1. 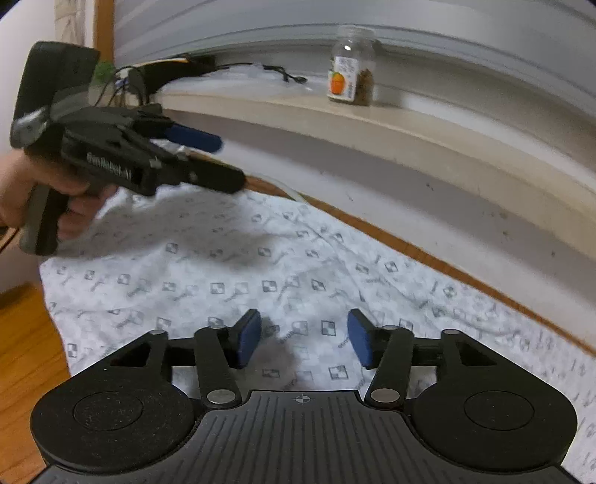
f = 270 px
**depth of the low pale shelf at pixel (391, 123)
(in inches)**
About 7.9 inches.

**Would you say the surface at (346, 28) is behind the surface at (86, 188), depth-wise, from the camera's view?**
Yep.

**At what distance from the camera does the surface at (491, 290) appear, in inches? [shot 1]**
I'd estimate 8.5 inches.

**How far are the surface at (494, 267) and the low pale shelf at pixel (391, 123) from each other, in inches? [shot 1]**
Roughly 6.3 inches in a straight line.

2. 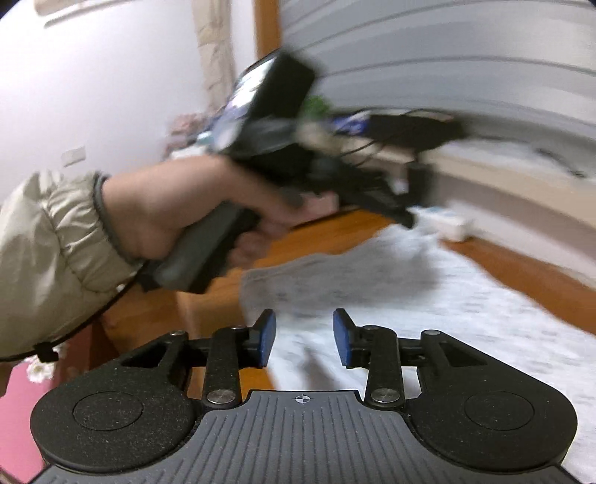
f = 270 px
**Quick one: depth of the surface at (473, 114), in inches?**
It's 14.9 inches away.

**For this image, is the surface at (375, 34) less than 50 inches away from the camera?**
Yep.

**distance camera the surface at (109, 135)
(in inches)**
Estimated at 47.6 inches.

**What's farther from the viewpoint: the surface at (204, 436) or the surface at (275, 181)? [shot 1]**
Farther: the surface at (275, 181)

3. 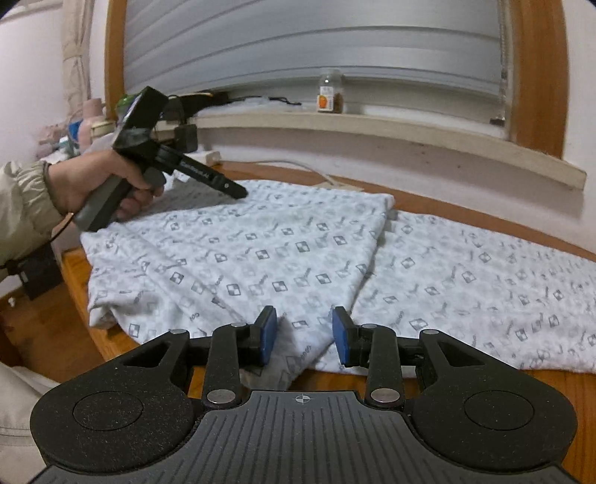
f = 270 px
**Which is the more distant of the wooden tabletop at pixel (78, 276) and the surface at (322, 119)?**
The surface at (322, 119) is more distant.

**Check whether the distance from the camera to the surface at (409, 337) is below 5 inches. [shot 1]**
Yep.

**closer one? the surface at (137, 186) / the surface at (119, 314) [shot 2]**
The surface at (137, 186) is nearer the lens.

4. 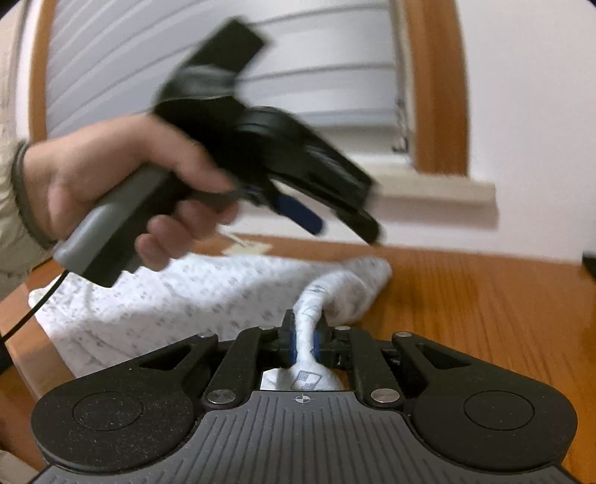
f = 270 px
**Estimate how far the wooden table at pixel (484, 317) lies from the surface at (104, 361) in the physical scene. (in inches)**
Estimated: 15.6 inches.

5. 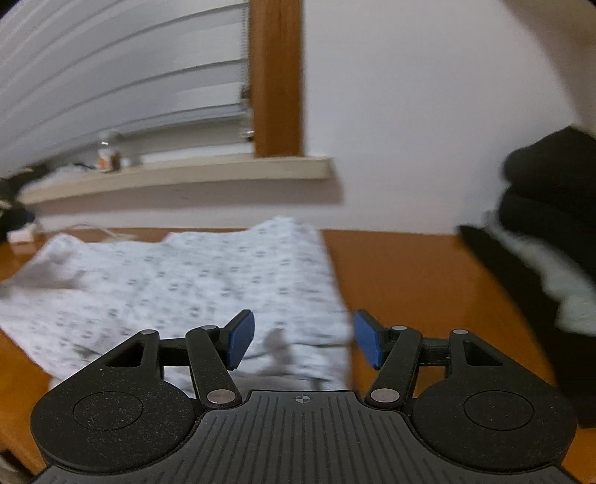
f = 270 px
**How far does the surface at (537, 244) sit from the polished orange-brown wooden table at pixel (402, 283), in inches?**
About 7.5 inches, straight-line.

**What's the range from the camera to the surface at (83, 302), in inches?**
8.7 inches or so.

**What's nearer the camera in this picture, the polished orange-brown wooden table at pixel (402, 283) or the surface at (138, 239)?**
Looks like the polished orange-brown wooden table at pixel (402, 283).

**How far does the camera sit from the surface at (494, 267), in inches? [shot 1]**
About 8.5 inches.

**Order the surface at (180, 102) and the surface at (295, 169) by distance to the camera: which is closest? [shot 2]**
Looks like the surface at (295, 169).

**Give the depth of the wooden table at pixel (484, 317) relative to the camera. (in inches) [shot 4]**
Depth: 9.7 inches.

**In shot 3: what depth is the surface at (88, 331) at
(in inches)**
6.2 inches from the camera.

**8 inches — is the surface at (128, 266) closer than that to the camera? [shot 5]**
Nope.

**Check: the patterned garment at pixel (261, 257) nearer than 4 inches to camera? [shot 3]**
Nope.

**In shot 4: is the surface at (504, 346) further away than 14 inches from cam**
Nope.

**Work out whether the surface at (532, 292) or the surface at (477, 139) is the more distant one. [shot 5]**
The farther one is the surface at (477, 139).

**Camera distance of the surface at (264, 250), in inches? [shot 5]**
The surface at (264, 250) sits about 11.4 inches away.

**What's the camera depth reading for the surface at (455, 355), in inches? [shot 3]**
Depth: 3.0 inches.

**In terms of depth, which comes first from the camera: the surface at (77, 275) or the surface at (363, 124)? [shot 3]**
The surface at (77, 275) is nearer the lens.

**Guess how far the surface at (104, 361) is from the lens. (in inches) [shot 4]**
Looks like 8.2 inches.

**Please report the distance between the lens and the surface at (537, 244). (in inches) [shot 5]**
Looks like 10.2 inches.

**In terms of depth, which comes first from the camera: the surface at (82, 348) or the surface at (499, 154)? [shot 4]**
The closer one is the surface at (82, 348).

